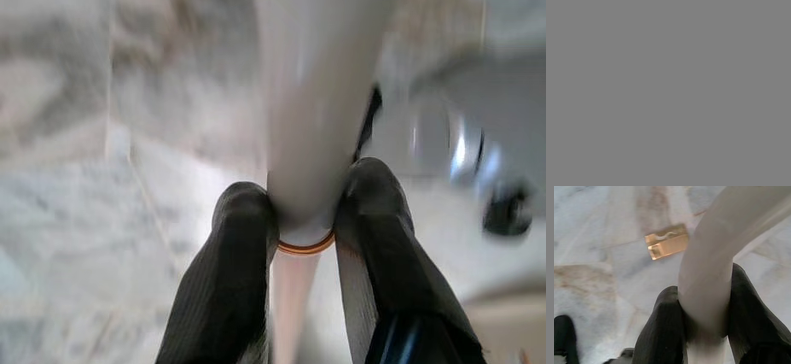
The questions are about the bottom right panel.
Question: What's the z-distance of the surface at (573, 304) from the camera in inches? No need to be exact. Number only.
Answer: 26

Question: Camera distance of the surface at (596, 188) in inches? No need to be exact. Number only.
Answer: 28

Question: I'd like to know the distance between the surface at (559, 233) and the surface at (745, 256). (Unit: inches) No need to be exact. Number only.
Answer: 27

